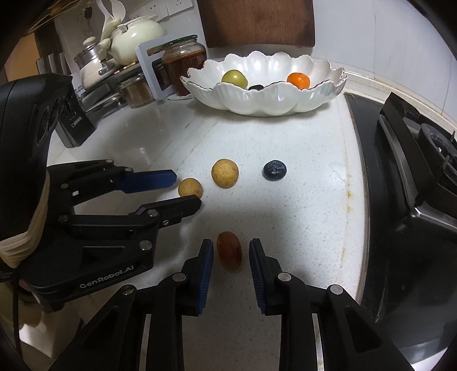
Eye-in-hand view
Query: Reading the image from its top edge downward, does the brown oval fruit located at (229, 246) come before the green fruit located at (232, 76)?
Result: No.
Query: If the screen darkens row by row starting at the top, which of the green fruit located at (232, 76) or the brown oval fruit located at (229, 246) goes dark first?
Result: The green fruit.
